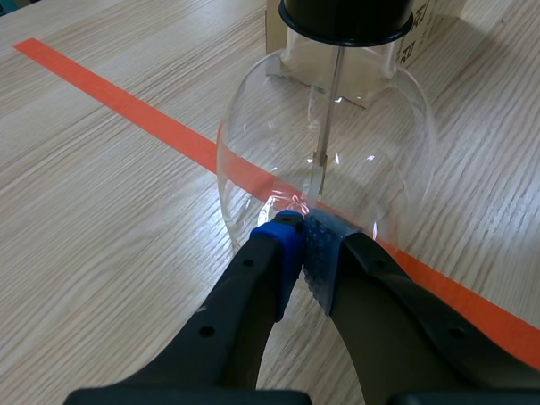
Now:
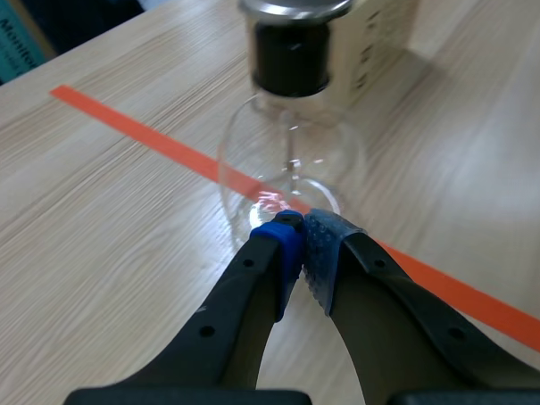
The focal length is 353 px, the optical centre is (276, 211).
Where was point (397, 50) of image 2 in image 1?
[450, 17]
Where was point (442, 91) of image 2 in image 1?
[506, 71]
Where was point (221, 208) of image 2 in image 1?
[219, 209]
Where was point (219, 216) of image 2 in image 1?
[215, 219]
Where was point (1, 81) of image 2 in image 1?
out of view
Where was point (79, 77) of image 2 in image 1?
[54, 30]
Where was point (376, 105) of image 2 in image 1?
[422, 84]
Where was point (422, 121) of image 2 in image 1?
[483, 108]
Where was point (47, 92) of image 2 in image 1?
[11, 46]
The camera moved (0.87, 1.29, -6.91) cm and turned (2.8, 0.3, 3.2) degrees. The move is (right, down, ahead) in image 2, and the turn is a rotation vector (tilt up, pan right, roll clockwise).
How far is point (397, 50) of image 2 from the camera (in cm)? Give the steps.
Match in image 1: (450, 17)
Lens distortion: small
With the camera's turn undone = (450, 17) rotated by (-2.8, -0.3, -3.2) degrees = (433, 30)
Disparity in x = 433 - 397 = 36 px
Pixels from centre = 433 - 276 = 157 px
Depth = (focal length × move right - pixels from centre × move ahead) / disparity = (353 × 0.87 - 157 × (-6.91)) / 36 = (307.11 - (-1084.87)) / 36 = 1391.98 / 36 = 38.7 cm
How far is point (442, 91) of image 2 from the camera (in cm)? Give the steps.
Match in image 1: (506, 71)
Lens distortion: small
With the camera's turn undone = (506, 71) rotated by (-2.8, -0.3, -3.2) degrees = (492, 79)
Disparity in x = 492 - 442 = 50 px
Pixels from centre = 492 - 276 = 216 px
Depth = (focal length × move right - pixels from centre × move ahead) / disparity = (353 × 0.87 - 216 × (-6.91)) / 50 = (307.11 - (-1492.56)) / 50 = 1799.67 / 50 = 36.0 cm
